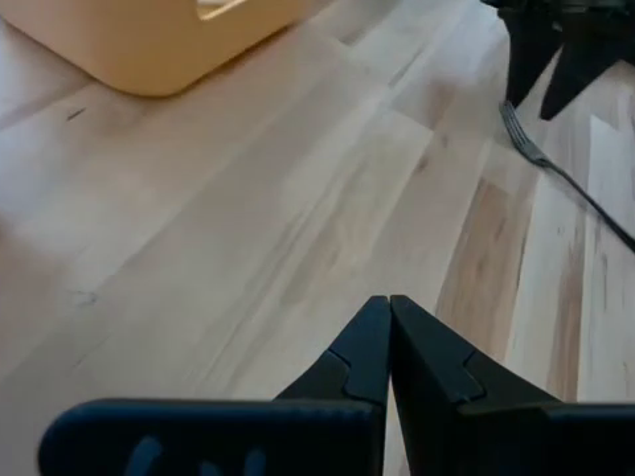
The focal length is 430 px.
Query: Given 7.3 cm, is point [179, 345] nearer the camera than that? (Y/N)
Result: N
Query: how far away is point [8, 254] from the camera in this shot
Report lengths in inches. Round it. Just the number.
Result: 7
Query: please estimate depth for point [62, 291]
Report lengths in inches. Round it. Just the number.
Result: 7
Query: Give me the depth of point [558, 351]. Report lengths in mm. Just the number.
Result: 226
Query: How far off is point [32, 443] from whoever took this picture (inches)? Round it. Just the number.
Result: 6
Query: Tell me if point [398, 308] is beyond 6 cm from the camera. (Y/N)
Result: Y
